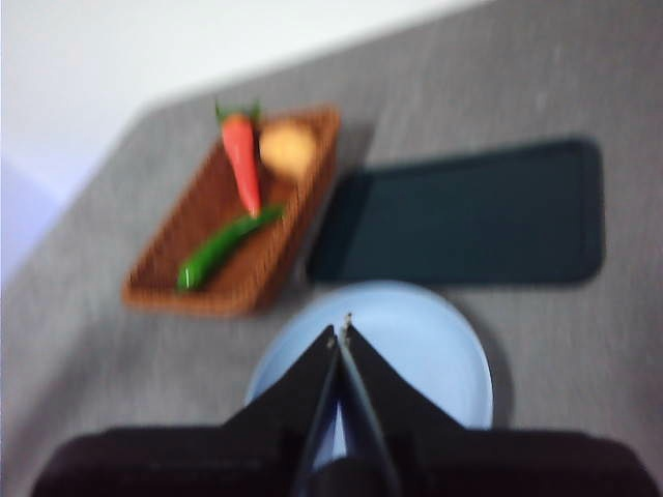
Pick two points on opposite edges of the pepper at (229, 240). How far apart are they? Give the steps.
Physical span ~ 13.8 cm
Edge pixels: (177, 286), (269, 206)
Apparent span = sqrt((269 - 177)**2 + (286 - 206)**2) = 122 px
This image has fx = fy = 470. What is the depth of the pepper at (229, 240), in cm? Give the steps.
Depth = focal length * physical span / apparent span = 470 * 13.8 / 122 = 53.2 cm
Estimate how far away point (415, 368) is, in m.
0.37
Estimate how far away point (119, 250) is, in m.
0.69
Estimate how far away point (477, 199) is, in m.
0.43
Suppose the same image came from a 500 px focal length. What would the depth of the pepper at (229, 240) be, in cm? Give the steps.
Depth = focal length * physical span / apparent span = 500 * 13.8 / 122 = 56.6 cm
